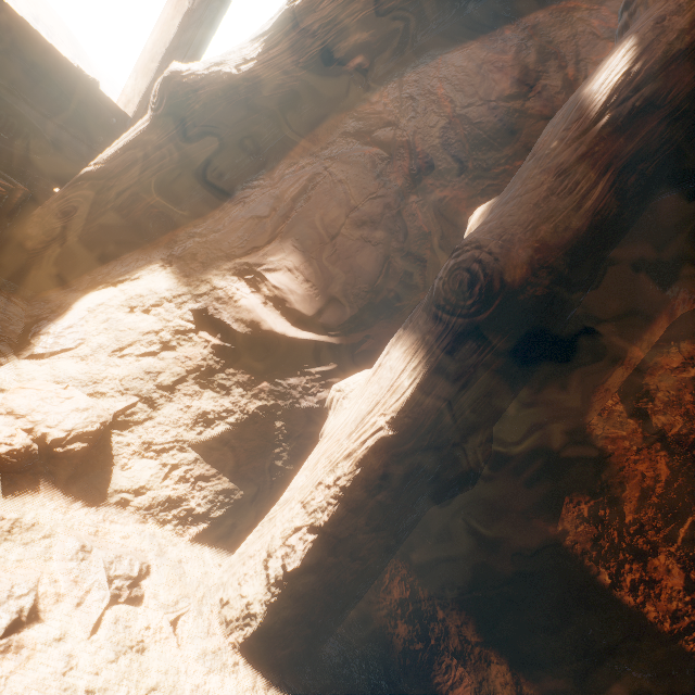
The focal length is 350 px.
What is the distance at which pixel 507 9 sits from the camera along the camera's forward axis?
161 centimetres

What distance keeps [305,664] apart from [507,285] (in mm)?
1254

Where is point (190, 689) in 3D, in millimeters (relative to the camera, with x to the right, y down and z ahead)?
(-383, 834, 848)

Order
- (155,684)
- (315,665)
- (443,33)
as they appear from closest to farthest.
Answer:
(155,684), (315,665), (443,33)

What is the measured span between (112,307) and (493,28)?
2.07m

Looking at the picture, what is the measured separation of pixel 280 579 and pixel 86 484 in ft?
2.22

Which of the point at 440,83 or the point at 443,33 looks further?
the point at 443,33

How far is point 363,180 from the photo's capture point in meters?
1.49

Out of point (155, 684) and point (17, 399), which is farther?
point (17, 399)

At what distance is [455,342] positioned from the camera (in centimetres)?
95

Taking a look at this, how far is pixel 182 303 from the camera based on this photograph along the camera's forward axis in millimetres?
1426

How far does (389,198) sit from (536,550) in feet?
4.86

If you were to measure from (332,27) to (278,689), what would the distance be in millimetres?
2392

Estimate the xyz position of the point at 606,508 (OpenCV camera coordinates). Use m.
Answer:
(0.96, 0.60, 1.29)

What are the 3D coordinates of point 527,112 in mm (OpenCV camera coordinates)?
(710, -929, 1373)

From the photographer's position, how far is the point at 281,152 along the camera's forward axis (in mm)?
1748

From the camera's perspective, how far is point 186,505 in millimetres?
1210

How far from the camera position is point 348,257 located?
1.45 metres

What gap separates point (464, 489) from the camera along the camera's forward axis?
41.6 inches

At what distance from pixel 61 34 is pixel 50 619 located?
3849 inches

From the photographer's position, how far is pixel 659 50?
89 centimetres

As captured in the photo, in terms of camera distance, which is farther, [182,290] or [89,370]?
[182,290]

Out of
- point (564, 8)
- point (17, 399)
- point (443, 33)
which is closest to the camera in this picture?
point (17, 399)
